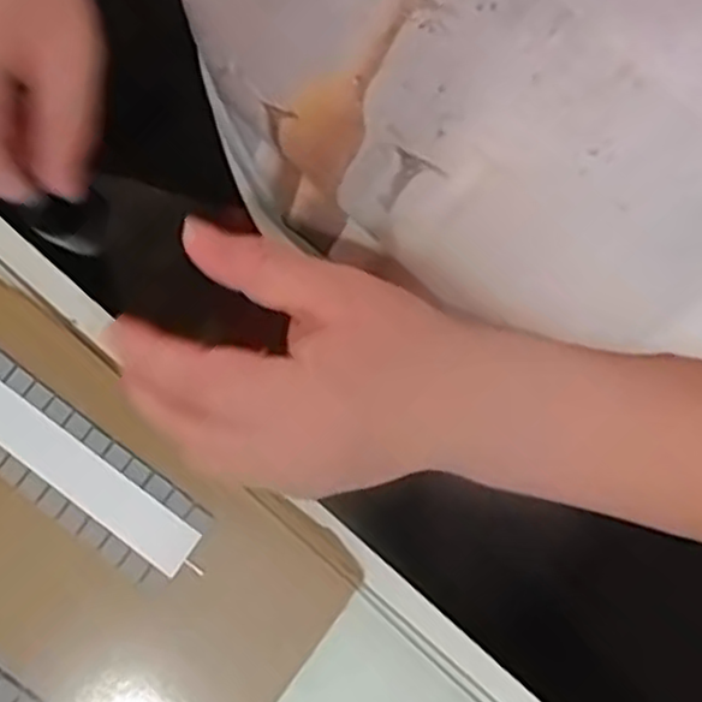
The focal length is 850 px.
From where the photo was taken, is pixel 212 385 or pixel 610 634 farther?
pixel 610 634

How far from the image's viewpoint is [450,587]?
0.583 meters

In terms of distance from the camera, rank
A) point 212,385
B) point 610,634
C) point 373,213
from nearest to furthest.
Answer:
point 212,385, point 373,213, point 610,634

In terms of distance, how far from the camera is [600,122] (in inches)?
9.98

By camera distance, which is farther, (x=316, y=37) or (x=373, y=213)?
(x=373, y=213)

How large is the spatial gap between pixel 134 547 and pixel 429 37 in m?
0.224

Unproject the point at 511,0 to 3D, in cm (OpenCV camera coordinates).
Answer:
(4.5, -10.1, 24.7)

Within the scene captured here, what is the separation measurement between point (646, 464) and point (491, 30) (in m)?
0.169

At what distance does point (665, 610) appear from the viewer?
1.846 ft

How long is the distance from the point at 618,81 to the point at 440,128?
0.061 m

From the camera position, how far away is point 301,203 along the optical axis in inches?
15.36

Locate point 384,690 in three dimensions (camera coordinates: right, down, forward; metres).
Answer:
(0.011, 0.137, 0.360)

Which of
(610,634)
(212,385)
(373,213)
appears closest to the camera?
(212,385)

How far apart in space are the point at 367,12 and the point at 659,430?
18.0 centimetres

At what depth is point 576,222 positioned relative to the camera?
279 millimetres

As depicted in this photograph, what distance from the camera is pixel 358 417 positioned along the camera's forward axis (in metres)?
0.298

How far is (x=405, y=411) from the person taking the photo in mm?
302

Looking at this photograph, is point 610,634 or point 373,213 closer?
point 373,213

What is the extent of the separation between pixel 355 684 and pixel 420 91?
233mm

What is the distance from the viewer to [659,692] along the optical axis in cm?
54.3

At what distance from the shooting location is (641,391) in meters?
0.320

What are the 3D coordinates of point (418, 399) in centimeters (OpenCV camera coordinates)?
(2.2, 1.6, 30.2)

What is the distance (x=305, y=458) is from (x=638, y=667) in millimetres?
346
